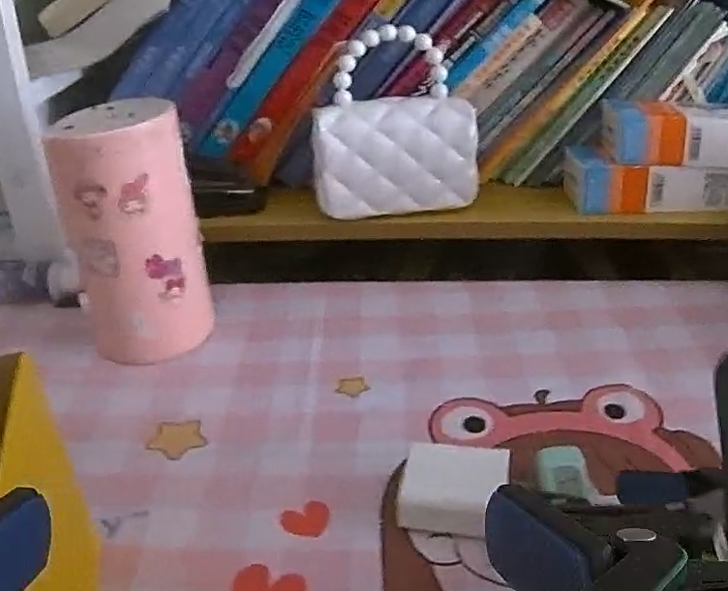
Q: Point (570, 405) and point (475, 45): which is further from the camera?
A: Point (475, 45)
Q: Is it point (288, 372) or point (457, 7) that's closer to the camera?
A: Point (288, 372)
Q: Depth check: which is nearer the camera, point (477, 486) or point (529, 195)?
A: Point (477, 486)
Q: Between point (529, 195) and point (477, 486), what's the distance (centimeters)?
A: 31.4cm
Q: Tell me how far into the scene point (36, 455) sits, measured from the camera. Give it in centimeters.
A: 25.7cm
